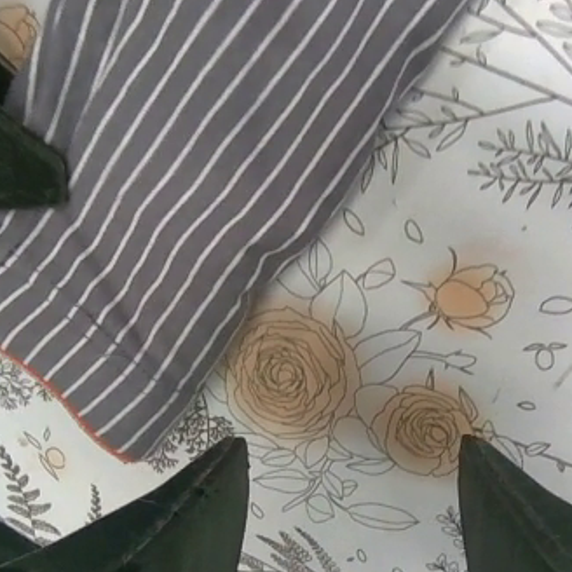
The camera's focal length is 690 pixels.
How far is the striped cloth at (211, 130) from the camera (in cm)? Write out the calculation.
Actual size ≈ 8.3 cm
Endpoints: (46, 22), (333, 210)
Apparent size = √((333 − 46)² + (210 − 22)²) = 343 px
Distance from the camera = focal length × actual size / apparent size = 690 × 8.3 / 343 = 16.7 cm
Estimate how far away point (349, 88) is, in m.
0.157
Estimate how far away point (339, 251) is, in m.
0.177
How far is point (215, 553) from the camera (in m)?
0.115
